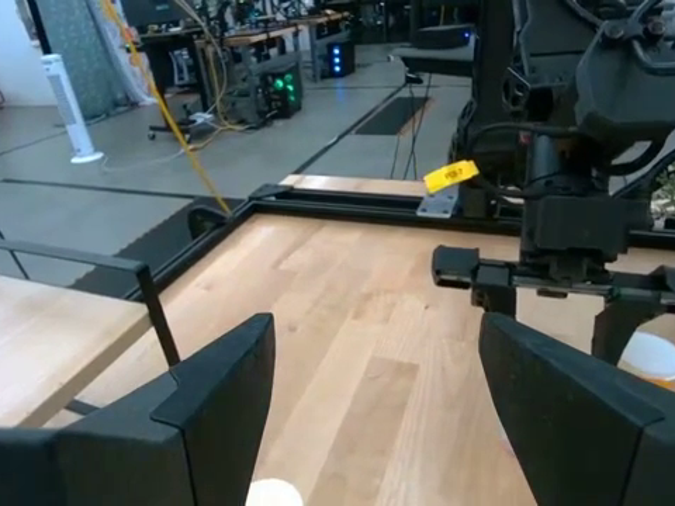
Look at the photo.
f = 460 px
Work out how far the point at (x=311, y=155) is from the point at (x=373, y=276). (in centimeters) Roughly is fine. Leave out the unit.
313
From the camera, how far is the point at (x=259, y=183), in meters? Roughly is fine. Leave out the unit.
3.18
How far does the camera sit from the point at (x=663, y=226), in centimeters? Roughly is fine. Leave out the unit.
59
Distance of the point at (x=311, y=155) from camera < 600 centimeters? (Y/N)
Y
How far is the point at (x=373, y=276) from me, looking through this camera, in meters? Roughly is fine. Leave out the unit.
0.58
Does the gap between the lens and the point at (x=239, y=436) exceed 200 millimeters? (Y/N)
N
